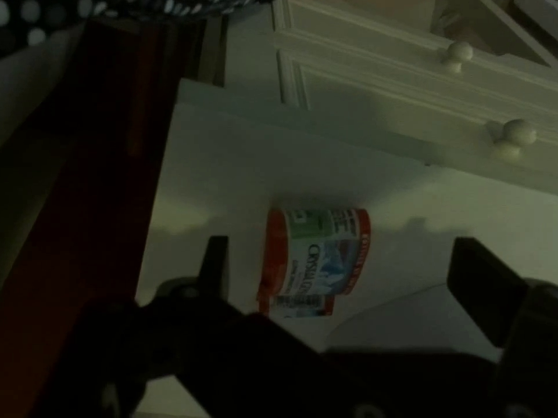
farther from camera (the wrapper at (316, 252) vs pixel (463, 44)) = pixel (463, 44)
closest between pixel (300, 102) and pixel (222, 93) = pixel (222, 93)
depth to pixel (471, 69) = 0.36 m
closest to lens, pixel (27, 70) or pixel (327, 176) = pixel (327, 176)
